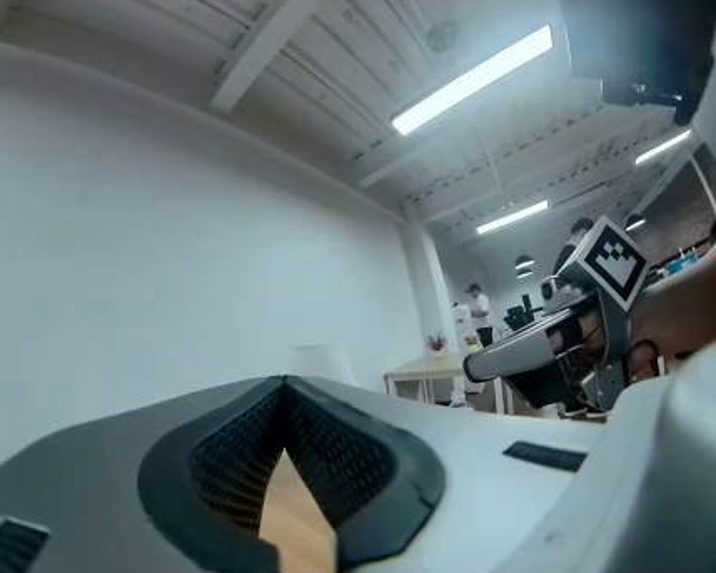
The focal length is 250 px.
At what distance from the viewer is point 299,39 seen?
3.124 feet

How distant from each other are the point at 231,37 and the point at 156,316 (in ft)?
4.794

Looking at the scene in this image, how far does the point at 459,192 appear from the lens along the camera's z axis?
287.3 centimetres

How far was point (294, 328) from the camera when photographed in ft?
4.531

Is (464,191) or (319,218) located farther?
(464,191)

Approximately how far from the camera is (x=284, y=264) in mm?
1405

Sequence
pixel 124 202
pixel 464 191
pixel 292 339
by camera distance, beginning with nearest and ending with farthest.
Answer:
pixel 124 202, pixel 292 339, pixel 464 191

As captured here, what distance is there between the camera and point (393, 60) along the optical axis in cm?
123.6

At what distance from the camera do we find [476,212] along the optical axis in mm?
3683

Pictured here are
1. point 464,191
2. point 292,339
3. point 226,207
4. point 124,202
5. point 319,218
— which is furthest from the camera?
point 464,191

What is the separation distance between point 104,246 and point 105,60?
3.096 feet

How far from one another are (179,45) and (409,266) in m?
2.849

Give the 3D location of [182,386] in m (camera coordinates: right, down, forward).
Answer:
(-0.658, 0.428, 0.823)

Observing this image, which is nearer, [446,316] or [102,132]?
[102,132]

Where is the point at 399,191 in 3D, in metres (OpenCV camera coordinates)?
(0.507, -1.066, 2.801)

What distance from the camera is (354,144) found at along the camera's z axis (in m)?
1.919

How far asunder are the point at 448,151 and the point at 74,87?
2.883 meters

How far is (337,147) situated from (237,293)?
4.912ft

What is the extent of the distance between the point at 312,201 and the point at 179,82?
3.830 ft

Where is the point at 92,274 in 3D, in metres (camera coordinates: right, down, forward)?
(-0.960, -0.001, 0.607)

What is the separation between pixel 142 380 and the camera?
0.705m

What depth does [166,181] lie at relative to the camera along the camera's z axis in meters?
0.873

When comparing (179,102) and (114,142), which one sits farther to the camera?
(179,102)
